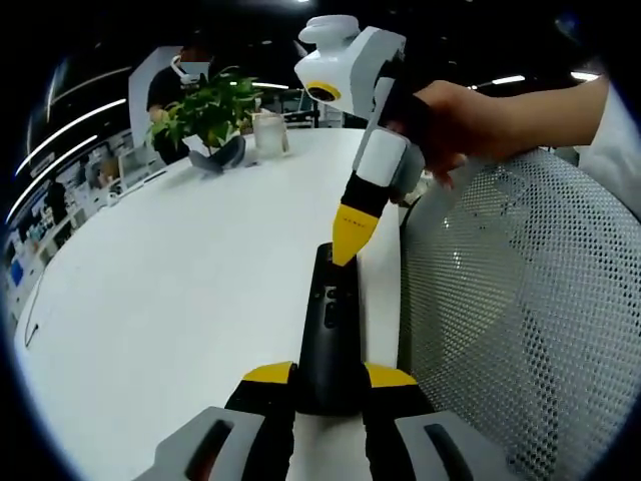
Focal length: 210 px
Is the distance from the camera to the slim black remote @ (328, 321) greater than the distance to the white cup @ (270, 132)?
no
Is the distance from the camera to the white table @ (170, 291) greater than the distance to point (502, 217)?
yes
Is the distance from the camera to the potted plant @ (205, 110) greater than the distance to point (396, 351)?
yes
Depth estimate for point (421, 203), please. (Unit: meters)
Point (421, 203) sits about 0.23 m away.
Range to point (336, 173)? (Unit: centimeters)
It's 41 cm away.
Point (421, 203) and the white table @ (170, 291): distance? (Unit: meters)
Just about 0.30 m.
